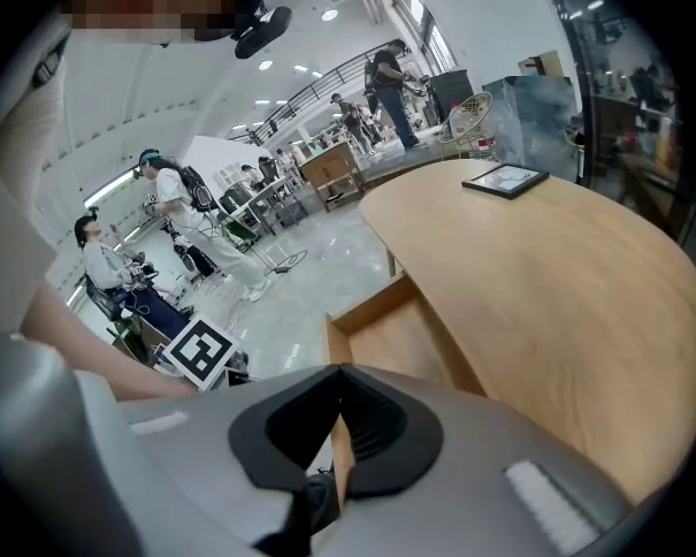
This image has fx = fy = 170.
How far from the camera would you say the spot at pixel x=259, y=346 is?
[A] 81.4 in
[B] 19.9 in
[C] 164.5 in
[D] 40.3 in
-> [D] 40.3 in
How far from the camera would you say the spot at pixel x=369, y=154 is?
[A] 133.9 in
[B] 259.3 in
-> [A] 133.9 in
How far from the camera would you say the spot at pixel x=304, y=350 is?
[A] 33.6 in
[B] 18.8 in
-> [A] 33.6 in
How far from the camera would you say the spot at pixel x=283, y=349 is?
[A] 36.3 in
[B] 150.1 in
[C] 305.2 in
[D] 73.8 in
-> [A] 36.3 in
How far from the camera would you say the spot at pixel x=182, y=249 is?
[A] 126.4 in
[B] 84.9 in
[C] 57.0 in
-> [A] 126.4 in
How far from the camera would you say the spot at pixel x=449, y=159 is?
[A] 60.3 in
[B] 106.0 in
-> [A] 60.3 in
